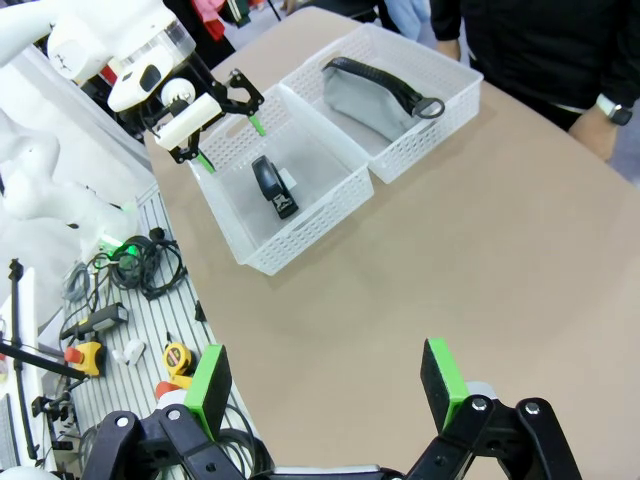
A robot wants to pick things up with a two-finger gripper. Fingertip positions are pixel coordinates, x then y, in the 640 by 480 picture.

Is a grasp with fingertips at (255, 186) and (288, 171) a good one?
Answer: Yes

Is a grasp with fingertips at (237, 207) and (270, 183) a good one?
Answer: No

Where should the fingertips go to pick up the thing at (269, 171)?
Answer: [[257, 187], [295, 189]]

